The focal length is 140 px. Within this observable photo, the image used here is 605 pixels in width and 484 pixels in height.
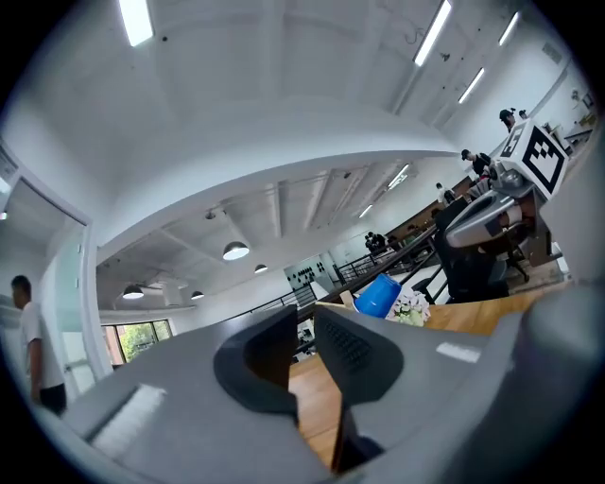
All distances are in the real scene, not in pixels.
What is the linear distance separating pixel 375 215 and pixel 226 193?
7.491 metres

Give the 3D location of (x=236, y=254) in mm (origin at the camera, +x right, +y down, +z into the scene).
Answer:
(-1313, 332, 2587)

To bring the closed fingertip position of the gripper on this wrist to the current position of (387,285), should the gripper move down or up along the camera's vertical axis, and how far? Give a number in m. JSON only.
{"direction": "down", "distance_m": 0.028}

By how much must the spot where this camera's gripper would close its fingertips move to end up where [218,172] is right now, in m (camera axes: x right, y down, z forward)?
(-0.787, -0.645, 1.002)

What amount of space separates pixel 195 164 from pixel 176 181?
256mm

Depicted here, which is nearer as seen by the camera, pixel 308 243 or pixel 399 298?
pixel 399 298

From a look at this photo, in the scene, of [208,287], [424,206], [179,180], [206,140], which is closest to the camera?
[179,180]

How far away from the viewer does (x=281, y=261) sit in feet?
21.738

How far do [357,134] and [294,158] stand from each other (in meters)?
1.132

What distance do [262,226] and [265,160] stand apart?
4199mm

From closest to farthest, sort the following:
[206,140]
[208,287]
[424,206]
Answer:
[206,140]
[424,206]
[208,287]

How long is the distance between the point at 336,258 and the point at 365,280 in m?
6.169

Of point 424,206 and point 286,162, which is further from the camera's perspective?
point 424,206

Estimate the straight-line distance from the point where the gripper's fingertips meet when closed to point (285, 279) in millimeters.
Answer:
6846

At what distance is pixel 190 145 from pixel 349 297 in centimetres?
211.5

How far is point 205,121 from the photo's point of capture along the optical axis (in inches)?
54.05

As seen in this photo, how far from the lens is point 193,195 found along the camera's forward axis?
3.273ft

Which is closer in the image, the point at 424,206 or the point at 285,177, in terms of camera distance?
the point at 285,177

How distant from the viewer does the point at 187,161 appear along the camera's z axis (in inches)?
45.30

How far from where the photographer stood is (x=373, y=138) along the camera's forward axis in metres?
1.699

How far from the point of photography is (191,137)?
1269 millimetres

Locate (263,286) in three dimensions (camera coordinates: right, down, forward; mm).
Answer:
(-1935, 2303, 6297)

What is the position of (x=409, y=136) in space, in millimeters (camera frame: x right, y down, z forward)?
(2052, -1981, 2057)

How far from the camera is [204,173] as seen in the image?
1.098m

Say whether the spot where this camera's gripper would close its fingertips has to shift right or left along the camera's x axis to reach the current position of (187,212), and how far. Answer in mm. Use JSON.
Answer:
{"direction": "left", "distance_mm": 1103}

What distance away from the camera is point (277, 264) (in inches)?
257.12

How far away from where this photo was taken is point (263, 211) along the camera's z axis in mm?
4469
